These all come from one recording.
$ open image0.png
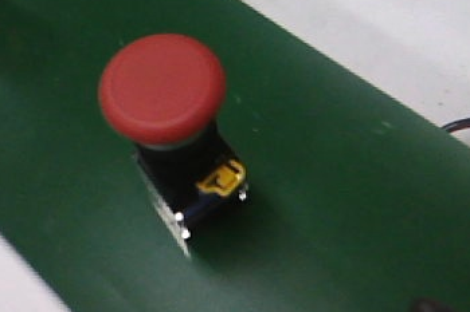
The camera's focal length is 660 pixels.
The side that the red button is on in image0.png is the left.
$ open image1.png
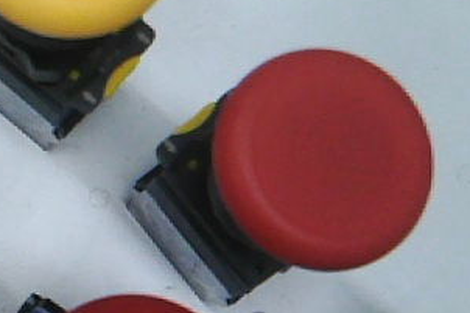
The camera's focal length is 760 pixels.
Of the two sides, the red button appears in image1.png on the right.
